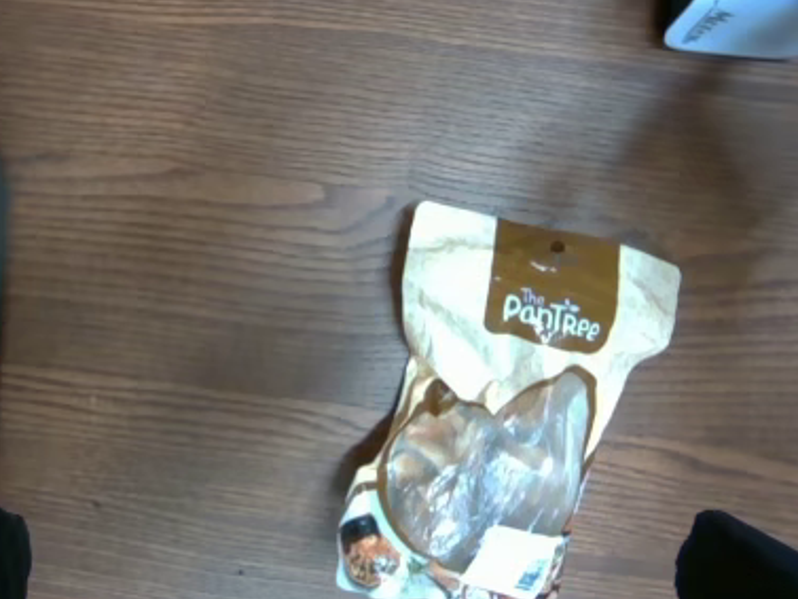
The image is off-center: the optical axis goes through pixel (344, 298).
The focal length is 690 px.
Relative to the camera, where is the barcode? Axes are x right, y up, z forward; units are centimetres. (10.4, -14.8, 37.3)
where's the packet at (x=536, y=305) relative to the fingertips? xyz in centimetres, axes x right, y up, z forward (9.9, 3.0, 25.7)
